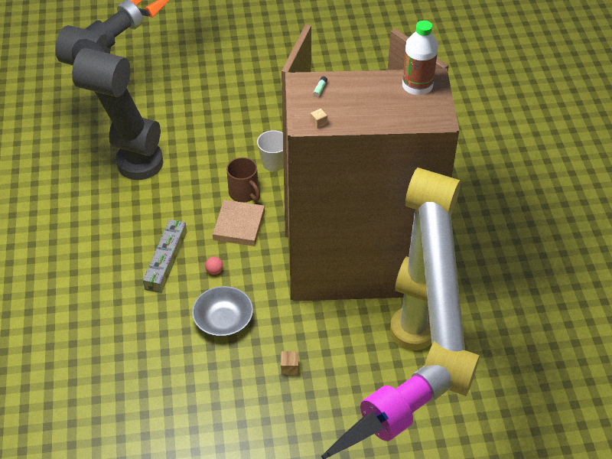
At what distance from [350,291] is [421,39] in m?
0.659

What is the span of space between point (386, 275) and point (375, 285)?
0.044 m

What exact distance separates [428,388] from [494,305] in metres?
0.609

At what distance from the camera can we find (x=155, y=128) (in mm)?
2546

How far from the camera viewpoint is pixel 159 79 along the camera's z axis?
112.41 inches

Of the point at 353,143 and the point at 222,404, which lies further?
the point at 222,404

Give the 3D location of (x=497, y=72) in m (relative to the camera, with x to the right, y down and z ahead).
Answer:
(0.546, -0.448, 2.876)

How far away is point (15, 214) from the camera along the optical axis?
252.7 cm

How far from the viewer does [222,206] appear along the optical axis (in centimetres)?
251.3

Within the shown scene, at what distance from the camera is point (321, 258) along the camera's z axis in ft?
7.340

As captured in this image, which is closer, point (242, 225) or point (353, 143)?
point (353, 143)

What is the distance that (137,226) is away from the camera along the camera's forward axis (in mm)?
2503

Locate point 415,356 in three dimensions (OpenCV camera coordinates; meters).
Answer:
(0.245, 0.283, 2.258)

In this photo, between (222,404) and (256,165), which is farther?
(256,165)

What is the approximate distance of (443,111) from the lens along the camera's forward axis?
78.48 inches

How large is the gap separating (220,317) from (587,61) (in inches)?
53.19

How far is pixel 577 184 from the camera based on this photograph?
2596mm

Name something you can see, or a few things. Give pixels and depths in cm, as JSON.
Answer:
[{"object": "cube", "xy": [318, 118], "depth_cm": 194.5}, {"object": "box", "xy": [164, 256], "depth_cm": 239.1}]
